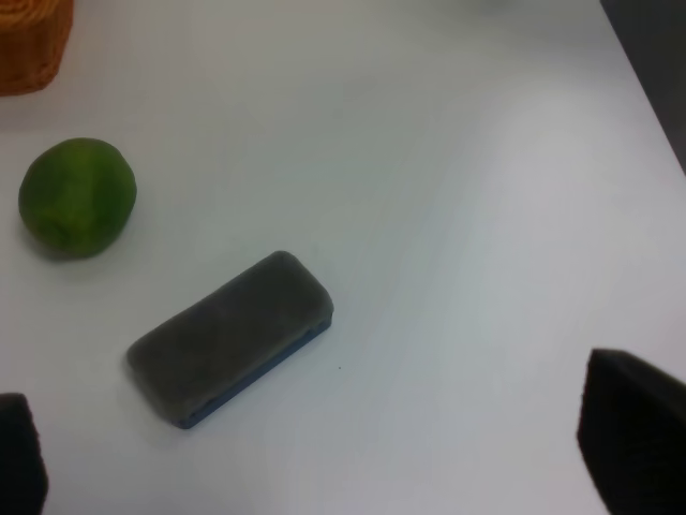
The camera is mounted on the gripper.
the depth at the sponge at column 230, row 336?
A: 3.0 inches
B: 25.0 inches
C: 12.3 inches
D: 6.0 inches
=> C
Camera-to-surface at column 392, row 324 range?
A: 13.4 inches
B: 6.2 inches
=> A
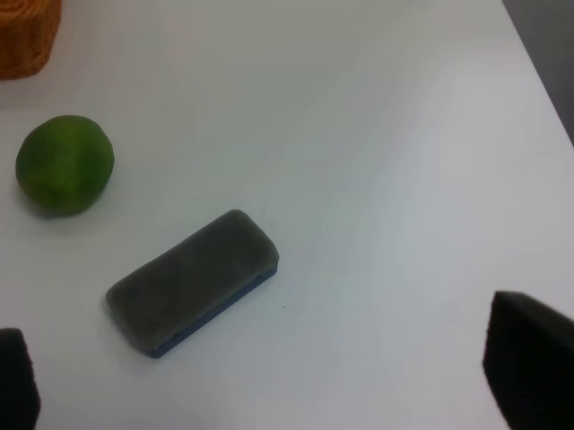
the depth at the basket at column 27, row 37?
A: 3.6 inches
B: 1.7 inches
C: 15.4 inches
D: 7.5 inches
=> C
Camera-to-sponge at column 193, row 280 range?
A: 22.6 inches
B: 12.6 inches
=> B
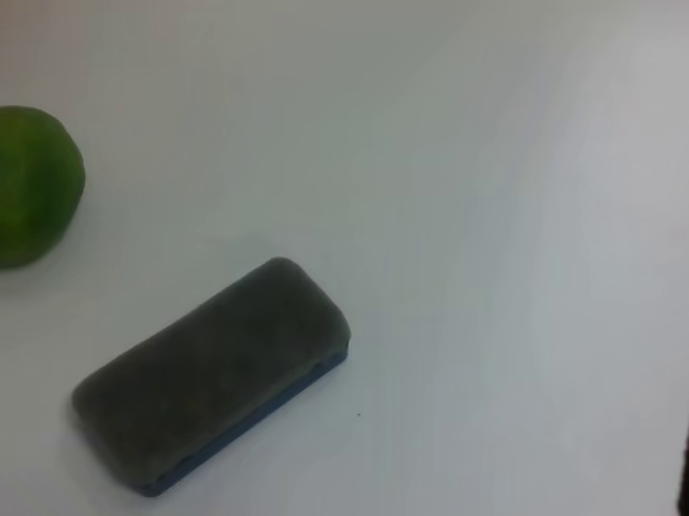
the depth at the surface at column 254, row 255?
A: 13.1 inches
B: 3.4 inches
C: 25.6 inches
D: 6.7 inches
=> A
Camera-to-surface at column 2, row 100 range?
A: 67.1 inches
B: 6.4 inches
C: 30.6 inches
D: 13.9 inches
=> D
